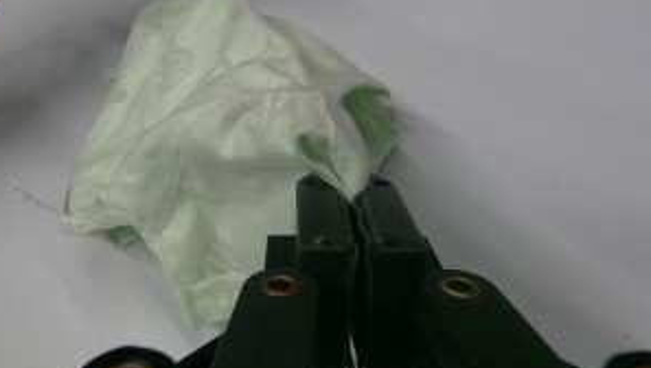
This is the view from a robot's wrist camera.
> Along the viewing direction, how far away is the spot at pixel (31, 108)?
29.5 cm
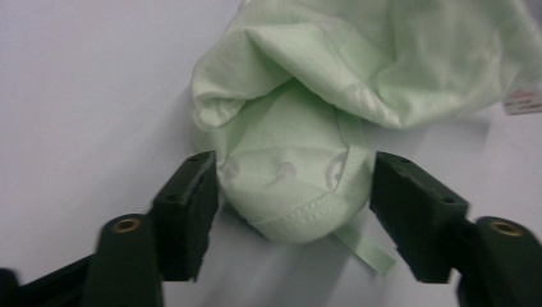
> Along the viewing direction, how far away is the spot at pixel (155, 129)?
13.0 cm
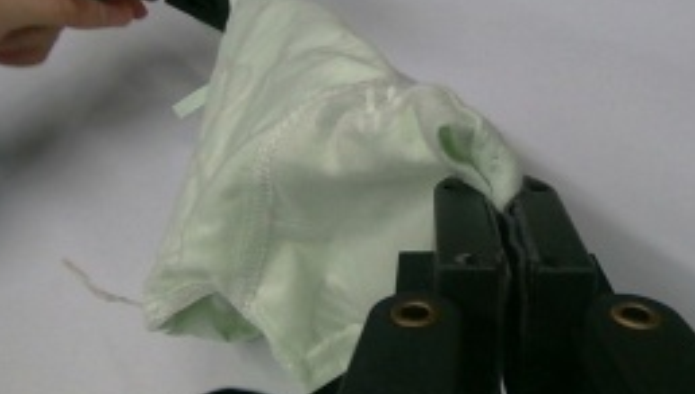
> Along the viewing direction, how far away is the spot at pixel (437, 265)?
7.7 cm
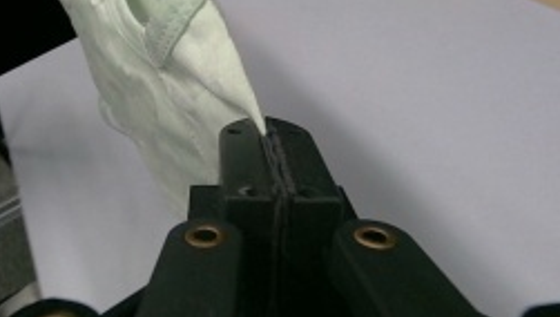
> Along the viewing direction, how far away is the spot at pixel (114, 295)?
34.8 cm
